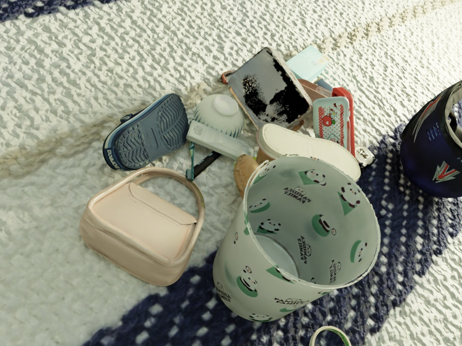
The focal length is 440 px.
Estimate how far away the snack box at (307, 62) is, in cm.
122.2
